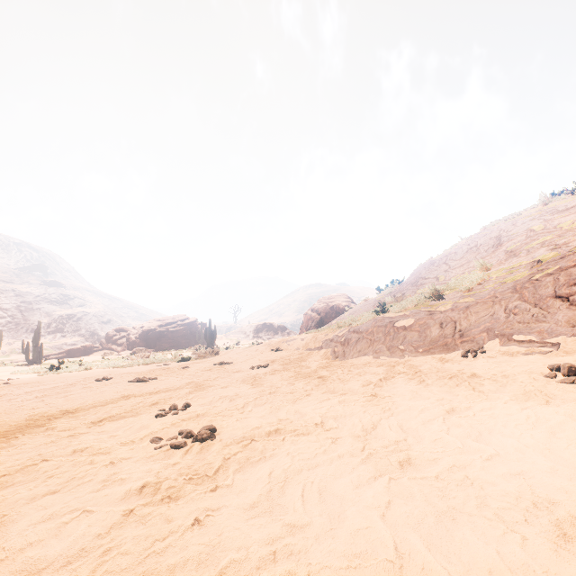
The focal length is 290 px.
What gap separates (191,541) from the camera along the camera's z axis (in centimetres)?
147

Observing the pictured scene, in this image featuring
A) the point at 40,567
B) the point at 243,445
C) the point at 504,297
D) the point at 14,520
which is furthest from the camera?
the point at 504,297

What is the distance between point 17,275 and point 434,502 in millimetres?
101842

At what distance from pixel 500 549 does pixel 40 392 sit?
9.65 metres

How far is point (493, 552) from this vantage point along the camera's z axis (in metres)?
1.26

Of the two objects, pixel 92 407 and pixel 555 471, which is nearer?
pixel 555 471

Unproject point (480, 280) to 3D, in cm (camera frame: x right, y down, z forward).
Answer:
(531, -21, 796)

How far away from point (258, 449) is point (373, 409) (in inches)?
65.1

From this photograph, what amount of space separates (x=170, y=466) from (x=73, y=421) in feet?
9.10

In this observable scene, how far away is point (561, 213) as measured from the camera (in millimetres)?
9500

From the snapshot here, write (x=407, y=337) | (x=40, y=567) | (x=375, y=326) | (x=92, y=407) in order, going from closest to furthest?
(x=40, y=567)
(x=92, y=407)
(x=407, y=337)
(x=375, y=326)

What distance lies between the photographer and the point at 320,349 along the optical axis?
32.2 ft

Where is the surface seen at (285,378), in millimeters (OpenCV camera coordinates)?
(-49, 1985, 6320)

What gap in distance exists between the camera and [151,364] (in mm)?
14383

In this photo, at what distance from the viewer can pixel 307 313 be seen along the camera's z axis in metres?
27.0

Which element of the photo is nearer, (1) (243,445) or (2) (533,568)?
(2) (533,568)

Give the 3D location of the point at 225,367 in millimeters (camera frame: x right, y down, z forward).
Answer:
(-1943, 2474, 8945)

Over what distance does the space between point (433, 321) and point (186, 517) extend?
691 cm

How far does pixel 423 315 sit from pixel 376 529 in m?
6.92

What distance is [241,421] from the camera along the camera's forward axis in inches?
141

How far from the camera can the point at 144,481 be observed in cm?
212

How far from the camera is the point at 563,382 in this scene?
3293 millimetres
